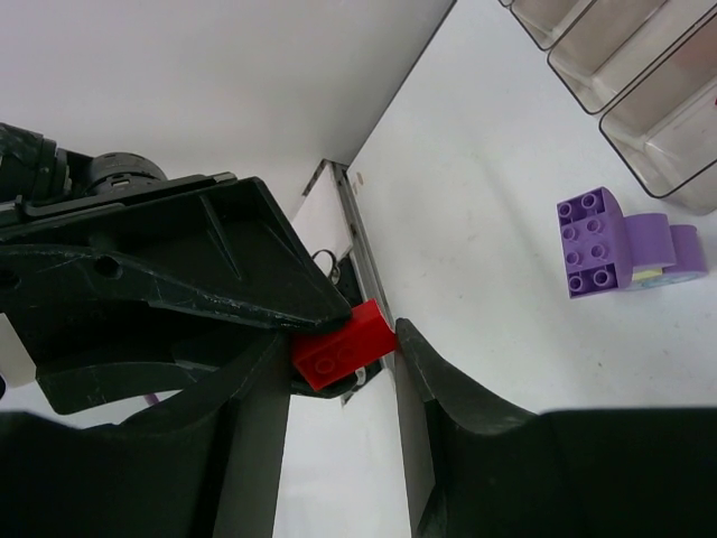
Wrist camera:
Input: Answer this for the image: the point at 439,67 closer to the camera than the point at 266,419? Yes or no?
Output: no
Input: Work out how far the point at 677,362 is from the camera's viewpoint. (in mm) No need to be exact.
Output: 299 millimeters
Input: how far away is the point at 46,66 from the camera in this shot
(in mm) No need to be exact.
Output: 561 millimeters
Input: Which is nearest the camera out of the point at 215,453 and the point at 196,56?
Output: the point at 215,453
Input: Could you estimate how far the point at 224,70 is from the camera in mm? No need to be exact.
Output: 633 millimeters
